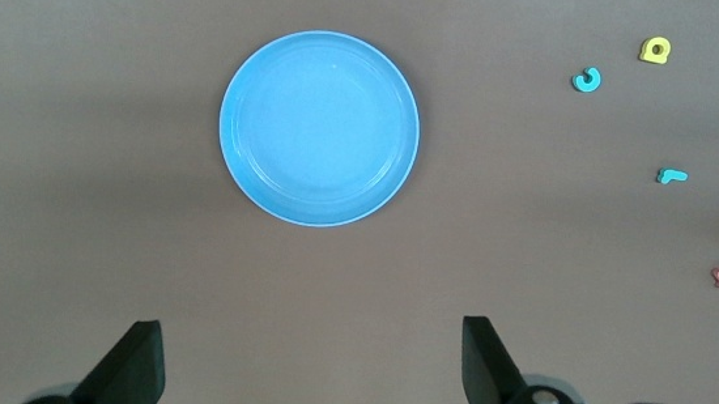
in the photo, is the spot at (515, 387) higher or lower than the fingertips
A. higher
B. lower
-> B
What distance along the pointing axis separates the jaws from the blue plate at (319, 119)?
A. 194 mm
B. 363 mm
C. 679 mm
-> B
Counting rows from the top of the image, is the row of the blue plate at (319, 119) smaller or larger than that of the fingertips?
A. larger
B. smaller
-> B
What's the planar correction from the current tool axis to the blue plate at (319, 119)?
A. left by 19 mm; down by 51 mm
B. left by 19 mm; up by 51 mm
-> B
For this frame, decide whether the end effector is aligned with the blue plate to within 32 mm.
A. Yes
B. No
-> B
